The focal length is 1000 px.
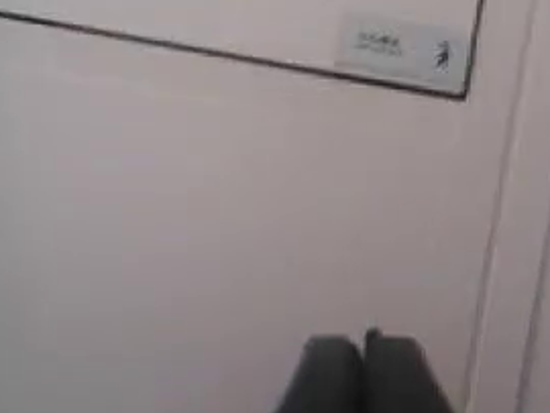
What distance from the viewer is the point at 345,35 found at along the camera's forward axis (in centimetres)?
114.6

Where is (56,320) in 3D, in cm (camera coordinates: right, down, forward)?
(-24.9, 12.9, 118.5)

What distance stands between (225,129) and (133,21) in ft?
0.528

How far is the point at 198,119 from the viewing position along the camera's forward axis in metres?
1.159

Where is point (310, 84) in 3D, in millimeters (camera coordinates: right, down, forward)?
(41, -142, 1153)

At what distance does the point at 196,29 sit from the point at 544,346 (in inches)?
21.64

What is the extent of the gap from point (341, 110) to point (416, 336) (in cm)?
27.9

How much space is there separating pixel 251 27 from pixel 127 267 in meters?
0.312

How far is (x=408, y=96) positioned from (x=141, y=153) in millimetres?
315

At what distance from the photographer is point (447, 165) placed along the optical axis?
1.157 metres

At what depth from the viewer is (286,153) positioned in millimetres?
1161

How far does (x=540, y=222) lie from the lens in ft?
3.802

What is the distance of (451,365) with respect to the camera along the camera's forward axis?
117.8 centimetres

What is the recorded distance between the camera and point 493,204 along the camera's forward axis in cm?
115.9

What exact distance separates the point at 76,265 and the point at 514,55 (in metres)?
0.561

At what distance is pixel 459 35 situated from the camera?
44.86 inches

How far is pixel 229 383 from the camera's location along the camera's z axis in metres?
1.188

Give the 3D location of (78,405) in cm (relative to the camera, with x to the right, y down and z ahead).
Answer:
(-22.4, 22.8, 119.6)
